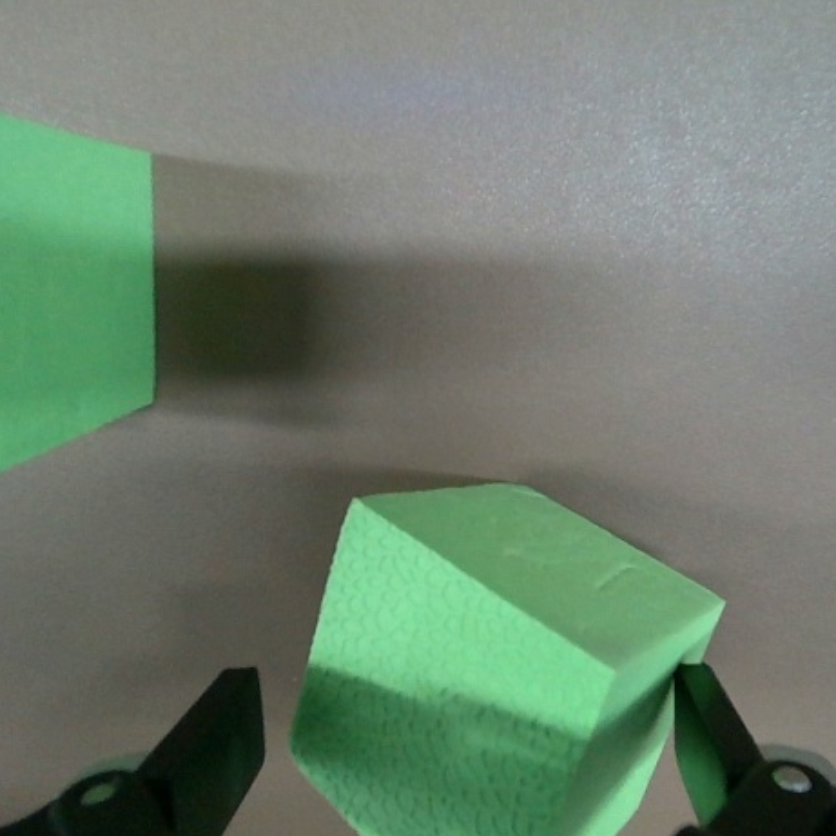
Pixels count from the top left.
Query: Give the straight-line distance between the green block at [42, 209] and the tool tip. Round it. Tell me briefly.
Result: Around 0.13 meters to the green block at [42, 209].
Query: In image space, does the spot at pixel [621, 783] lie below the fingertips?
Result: Yes.
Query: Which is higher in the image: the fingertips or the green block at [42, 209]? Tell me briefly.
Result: The green block at [42, 209] is higher in the image.
